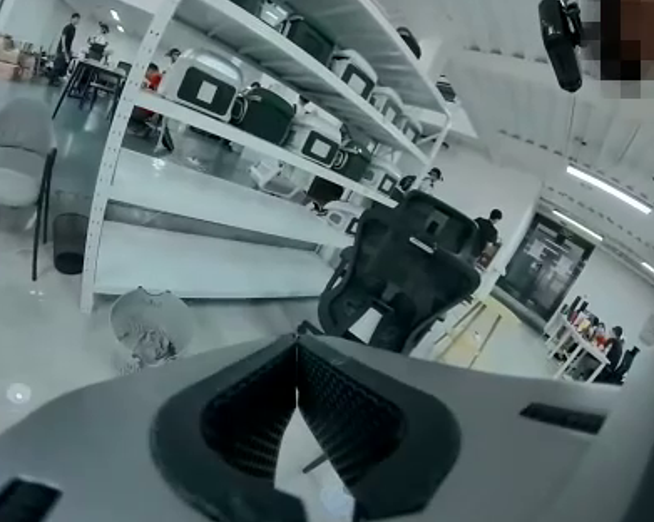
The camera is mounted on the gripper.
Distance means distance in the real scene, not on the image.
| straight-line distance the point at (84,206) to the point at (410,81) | 2.36 m. |
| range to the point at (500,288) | 5.78 m. |
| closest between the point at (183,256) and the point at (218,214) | The point at (218,214). |
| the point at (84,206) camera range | 1.13 m. |
